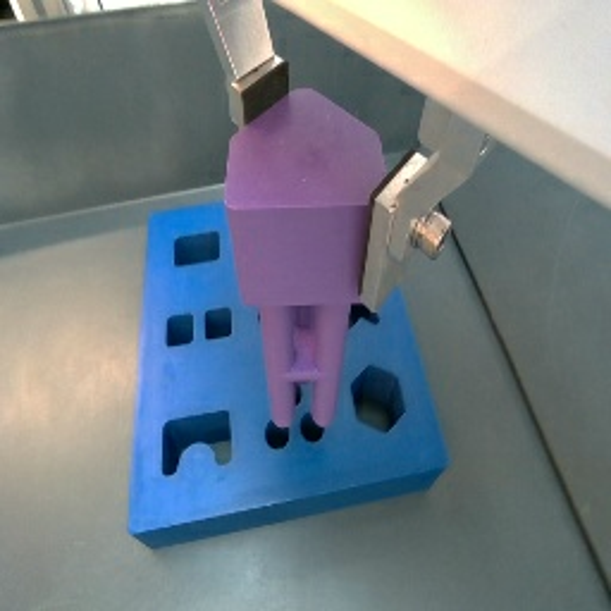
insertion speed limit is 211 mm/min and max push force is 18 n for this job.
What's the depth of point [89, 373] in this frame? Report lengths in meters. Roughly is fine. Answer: 0.35 m.
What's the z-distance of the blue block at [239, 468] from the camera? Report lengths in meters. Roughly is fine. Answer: 0.27 m.
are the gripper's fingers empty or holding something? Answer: holding something
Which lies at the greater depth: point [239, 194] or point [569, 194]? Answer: Point [569, 194].
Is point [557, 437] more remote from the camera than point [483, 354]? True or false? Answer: False.
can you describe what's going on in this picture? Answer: a metal gripper is holding a purple piece with round pegs sticking down from it. below it is a blue board with holes of different shapes, and the pegs are lined up over some round holes. the board sits on a grey metal surface with raised walls around it.
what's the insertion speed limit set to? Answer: the insertion speed limit is 211 mm/min.
